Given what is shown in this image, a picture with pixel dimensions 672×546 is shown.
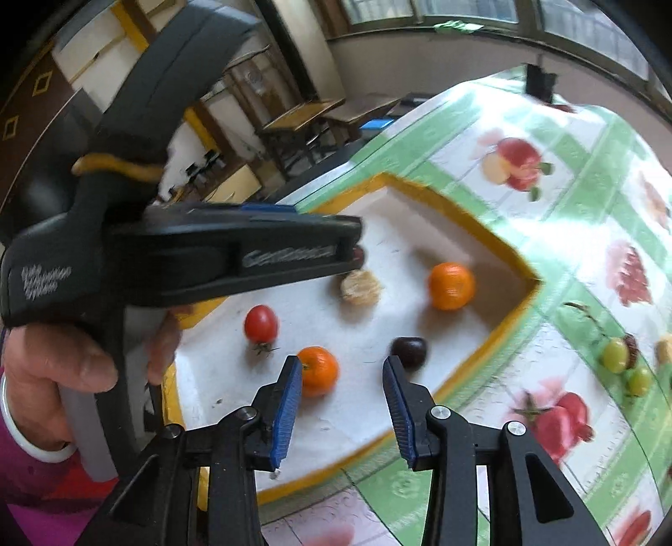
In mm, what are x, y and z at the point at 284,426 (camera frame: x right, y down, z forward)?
(-18, 43, 78)

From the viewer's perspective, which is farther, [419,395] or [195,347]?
[195,347]

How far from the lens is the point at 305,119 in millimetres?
1145

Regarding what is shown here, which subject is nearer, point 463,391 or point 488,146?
point 463,391

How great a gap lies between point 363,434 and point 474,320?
118 millimetres

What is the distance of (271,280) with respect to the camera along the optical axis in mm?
72

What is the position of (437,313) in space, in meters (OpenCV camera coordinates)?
(0.077, 0.012, 0.190)

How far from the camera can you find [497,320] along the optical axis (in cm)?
17.1

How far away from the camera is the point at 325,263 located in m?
0.086

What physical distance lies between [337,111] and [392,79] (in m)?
0.499

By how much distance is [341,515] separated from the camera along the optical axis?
0.457ft

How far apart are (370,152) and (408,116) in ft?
0.268

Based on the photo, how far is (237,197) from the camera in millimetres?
1535

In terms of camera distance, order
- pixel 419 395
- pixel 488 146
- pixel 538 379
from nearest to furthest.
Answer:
pixel 419 395
pixel 538 379
pixel 488 146

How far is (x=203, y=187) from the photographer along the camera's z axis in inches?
58.10

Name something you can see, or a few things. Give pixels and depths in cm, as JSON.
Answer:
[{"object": "tray", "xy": [496, 244], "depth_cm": 16.0}, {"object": "tomato", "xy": [261, 322], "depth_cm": 20.7}, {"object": "peeled fruit", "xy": [360, 287], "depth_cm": 20.5}, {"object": "dark fruit", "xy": [409, 352], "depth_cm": 16.6}]

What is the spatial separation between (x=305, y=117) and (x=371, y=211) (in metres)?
1.303

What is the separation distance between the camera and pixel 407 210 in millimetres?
242
